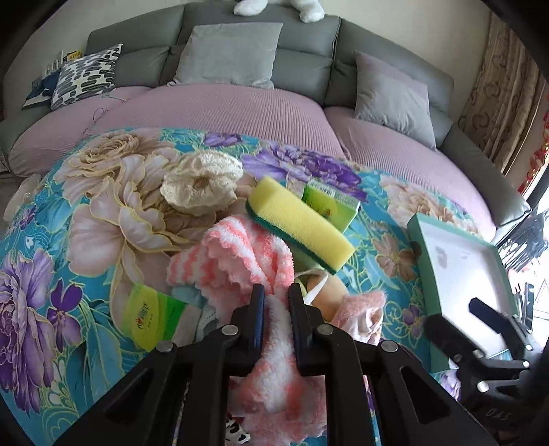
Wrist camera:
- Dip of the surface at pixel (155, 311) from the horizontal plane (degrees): 15
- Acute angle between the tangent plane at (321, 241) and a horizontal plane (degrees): 34
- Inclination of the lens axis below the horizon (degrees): 48
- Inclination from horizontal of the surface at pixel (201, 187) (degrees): 28
